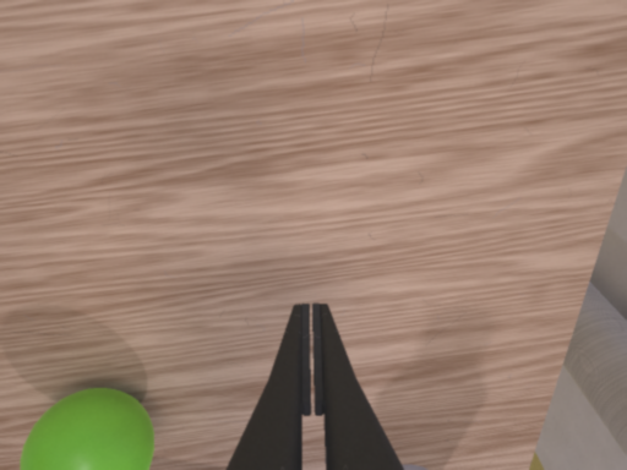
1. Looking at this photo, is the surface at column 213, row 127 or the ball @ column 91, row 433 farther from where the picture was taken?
The ball @ column 91, row 433.
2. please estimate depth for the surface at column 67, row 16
15.5 centimetres.
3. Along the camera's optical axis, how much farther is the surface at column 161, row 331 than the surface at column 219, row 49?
7.8 centimetres.
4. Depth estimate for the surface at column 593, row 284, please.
59.4 centimetres.
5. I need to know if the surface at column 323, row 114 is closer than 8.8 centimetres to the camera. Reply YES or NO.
NO.
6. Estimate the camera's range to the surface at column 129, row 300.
22.9 centimetres.
